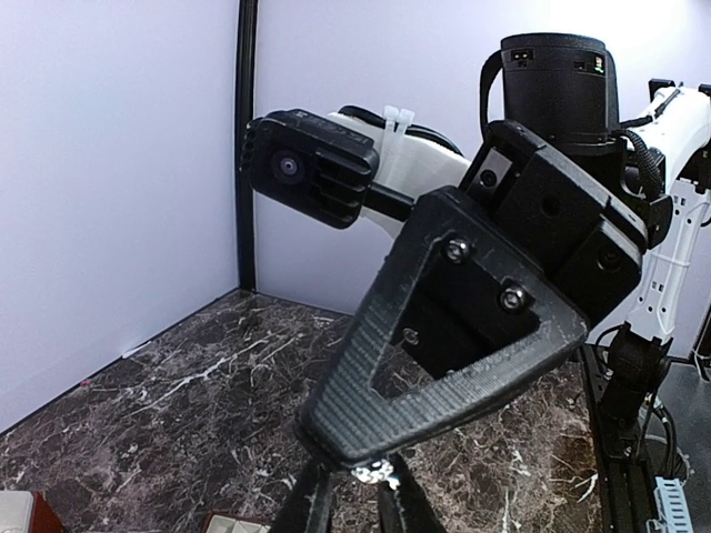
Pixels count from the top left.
estimated 3D distance, pixel (406, 126) to pixel (212, 319): 627 millimeters.
estimated 3D distance, pixel (366, 260) to pixel (438, 315): 648 millimeters.
estimated 3D distance, pixel (429, 140) to pixel (21, 275): 536 millimeters.
lens-to-pixel (429, 140) distance: 145 millimeters.
camera proximity pixel (212, 319) vs pixel (438, 315): Pixel (438, 315).
sensor-to-pixel (366, 260) distance: 763 millimeters.
